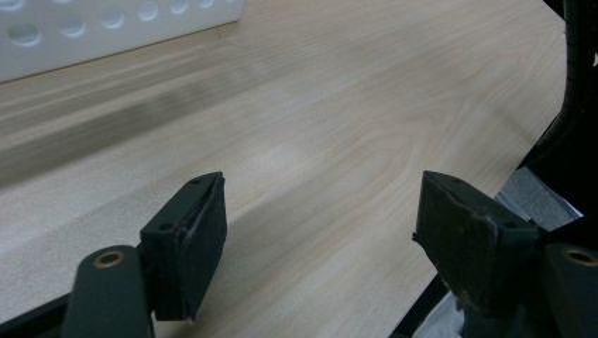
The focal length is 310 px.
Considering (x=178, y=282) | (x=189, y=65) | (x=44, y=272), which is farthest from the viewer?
(x=189, y=65)

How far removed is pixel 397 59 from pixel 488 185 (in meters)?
0.108

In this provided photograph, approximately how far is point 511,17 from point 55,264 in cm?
44.7

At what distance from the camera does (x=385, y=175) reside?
171mm

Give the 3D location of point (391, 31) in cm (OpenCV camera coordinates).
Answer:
(7.2, -10.7, 23.7)

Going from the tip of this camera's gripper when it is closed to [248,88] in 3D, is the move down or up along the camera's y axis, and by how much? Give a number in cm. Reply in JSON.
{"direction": "up", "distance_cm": 5.0}

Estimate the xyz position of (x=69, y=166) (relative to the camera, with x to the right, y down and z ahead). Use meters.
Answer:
(-0.087, -0.001, 0.115)

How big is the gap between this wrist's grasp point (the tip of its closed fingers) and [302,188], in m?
0.035

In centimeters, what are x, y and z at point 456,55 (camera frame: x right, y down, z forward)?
(13.3, -9.7, 25.8)

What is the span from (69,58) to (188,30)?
0.181 feet

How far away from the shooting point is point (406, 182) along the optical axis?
0.174 m

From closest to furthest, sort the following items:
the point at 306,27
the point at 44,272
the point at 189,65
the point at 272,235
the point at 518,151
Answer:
the point at 44,272 → the point at 272,235 → the point at 189,65 → the point at 306,27 → the point at 518,151

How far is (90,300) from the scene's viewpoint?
0.052 metres

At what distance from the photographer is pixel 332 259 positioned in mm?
137

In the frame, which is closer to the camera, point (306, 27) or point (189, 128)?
point (189, 128)

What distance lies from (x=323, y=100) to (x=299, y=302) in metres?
0.109

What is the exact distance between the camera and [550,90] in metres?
0.296

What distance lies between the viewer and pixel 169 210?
0.073 metres

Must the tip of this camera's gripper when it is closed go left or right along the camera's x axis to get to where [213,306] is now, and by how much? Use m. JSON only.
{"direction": "left", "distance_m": 0.041}

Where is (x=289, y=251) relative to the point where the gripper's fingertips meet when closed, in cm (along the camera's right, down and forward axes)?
(-1.4, 2.8, 1.8)

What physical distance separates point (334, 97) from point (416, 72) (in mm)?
83

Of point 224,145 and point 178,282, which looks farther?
point 224,145

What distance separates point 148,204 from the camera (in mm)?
119

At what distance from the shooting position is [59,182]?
11.1 centimetres

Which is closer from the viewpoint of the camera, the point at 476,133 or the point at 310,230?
the point at 310,230

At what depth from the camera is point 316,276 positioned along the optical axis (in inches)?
5.17

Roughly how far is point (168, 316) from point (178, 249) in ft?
0.052
